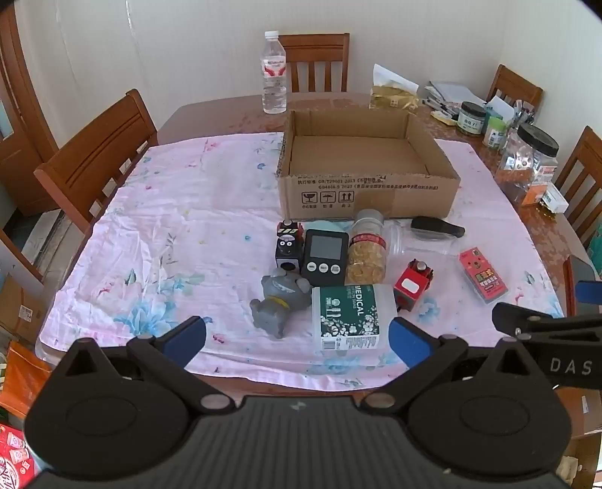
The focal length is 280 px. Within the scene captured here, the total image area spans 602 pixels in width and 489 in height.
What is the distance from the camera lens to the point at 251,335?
28.6 cm

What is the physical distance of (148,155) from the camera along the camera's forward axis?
549 mm

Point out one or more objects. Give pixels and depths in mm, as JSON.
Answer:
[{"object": "medical bottle", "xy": [348, 315], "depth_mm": 252}, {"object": "empty cardboard box", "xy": [366, 196], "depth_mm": 353}]

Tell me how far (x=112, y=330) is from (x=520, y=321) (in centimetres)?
39.5

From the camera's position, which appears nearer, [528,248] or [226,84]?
[528,248]

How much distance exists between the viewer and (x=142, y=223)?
39.9 centimetres

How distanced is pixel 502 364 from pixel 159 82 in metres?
1.688

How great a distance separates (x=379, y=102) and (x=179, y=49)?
113.2 cm

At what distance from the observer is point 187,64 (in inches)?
44.46

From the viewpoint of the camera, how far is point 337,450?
4.4 cm

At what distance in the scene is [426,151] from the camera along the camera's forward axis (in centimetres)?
43.2

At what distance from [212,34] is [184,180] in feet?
3.670

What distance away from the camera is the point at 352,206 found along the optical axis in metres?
0.368

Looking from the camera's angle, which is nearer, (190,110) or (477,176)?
(477,176)

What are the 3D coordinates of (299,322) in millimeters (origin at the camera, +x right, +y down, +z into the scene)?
(2, 74, 294)

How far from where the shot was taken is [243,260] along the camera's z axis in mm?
351

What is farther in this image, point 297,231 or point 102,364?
point 297,231

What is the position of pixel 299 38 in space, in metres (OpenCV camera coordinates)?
(0.006, -1.013, 1.045)
